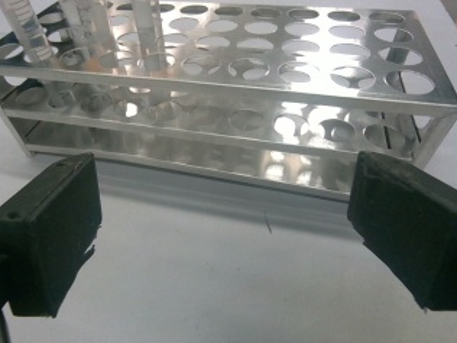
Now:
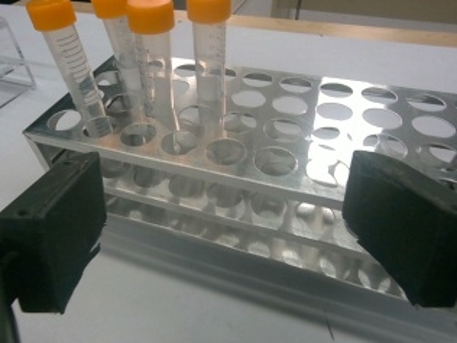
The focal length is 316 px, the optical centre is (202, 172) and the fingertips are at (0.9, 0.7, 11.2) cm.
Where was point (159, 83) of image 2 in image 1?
[97, 16]
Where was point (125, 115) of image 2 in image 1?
[66, 43]
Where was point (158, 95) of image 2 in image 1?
[97, 26]
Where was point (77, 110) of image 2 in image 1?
[20, 43]
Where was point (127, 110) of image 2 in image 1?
[69, 39]
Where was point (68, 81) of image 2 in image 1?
[11, 20]
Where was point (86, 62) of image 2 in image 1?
[28, 5]
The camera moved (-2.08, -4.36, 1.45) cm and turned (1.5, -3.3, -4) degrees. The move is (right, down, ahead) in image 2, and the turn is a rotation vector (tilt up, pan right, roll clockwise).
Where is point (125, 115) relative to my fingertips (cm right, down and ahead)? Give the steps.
Match in image 1: (66, 43)
Lens distortion: small
Without the rotation = (66, 43) rotated by (-1.5, 3.3, 4) degrees = (97, 47)
Disparity in y = 47 - 115 = -68 px
Pixels from centre = 47 - 172 = -125 px
Depth = (focal length × move down - pixels from centre × move ahead) / disparity = (316 × (-4.36) - (-125) × 1.45) / (-68) = (-1377.76 - (-181.25)) / (-68) = -1196.51 / (-68) = 17.6 cm
Right of the camera = (x - centre x) × depth / focal length = (125 - 202) × 17.6 / 316 = -4.3 cm
Down from the camera = (y - centre y) × depth / focal length = (115 - 172) × 17.6 / 316 = -3.2 cm
Offset = (right, down, depth) - fingertips = (-4.3, -3.2, 17.6) - (0.9, 0.7, 11.2) = (-5.2, -3.9, 6.4) cm
Would closing now pinch that exact spot? no
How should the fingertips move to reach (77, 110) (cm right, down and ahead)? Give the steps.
Match in image 1: (20, 43)
Lens distortion: small
Without the rotation = (20, 43) rotated by (-1.5, 3.3, 4) degrees = (54, 45)
Disparity in y = 45 - 110 = -65 px
Pixels from centre = 45 - 172 = -127 px
Depth = (focal length × move down - pixels from centre × move ahead) / disparity = (316 × (-4.36) - (-127) × 1.45) / (-65) = (-1377.76 - (-184.15)) / (-65) = -1193.61 / (-65) = 18.4 cm
Right of the camera = (x - centre x) × depth / focal length = (77 - 202) × 18.4 / 316 = -7.3 cm
Down from the camera = (y - centre y) × depth / focal length = (110 - 172) × 18.4 / 316 = -3.6 cm
Offset = (right, down, depth) - fingertips = (-7.3, -3.6, 18.4) - (0.9, 0.7, 11.2) = (-8.2, -4.3, 7.2) cm
Would closing now pinch that exact spot? no
